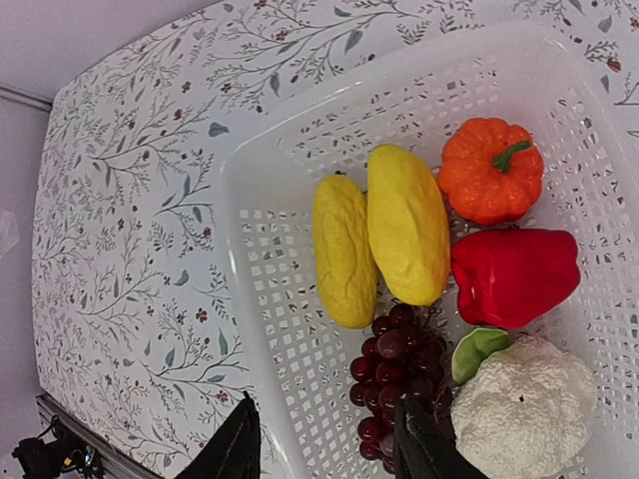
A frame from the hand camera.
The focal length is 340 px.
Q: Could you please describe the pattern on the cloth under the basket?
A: The cloth has a floral pattern of small flowers, leaves and thin branching stems on a pale background.
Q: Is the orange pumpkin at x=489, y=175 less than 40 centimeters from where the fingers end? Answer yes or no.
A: yes
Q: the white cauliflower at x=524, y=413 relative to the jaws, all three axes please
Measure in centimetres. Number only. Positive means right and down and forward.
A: [12.5, 8.1, 4.0]
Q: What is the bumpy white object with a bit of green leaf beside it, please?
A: A cauliflower.
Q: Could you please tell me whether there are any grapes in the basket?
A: Yes, dark red grapes.
